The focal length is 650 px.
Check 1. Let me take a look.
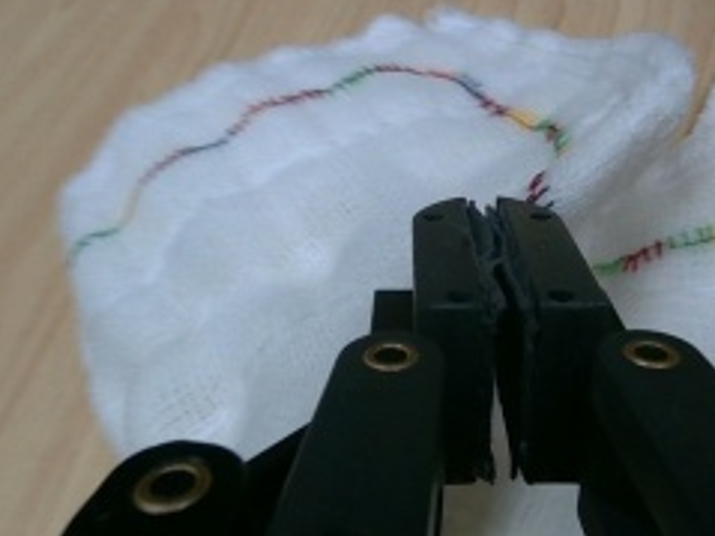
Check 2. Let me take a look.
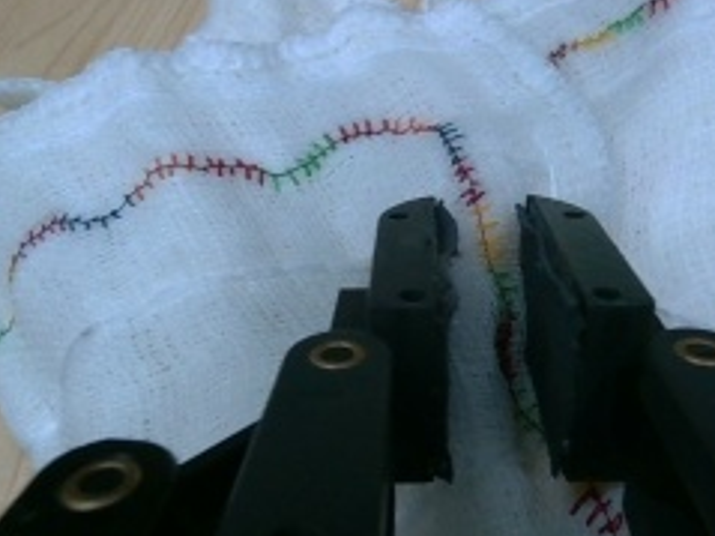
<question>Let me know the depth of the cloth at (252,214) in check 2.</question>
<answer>12 cm</answer>
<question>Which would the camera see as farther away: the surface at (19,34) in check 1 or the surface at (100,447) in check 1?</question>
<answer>The surface at (19,34) in check 1</answer>
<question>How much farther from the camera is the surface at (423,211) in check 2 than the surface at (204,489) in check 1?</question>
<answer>4 cm</answer>
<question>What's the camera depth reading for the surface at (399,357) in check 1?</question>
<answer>8 cm</answer>
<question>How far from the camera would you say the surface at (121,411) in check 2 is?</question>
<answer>11 cm</answer>
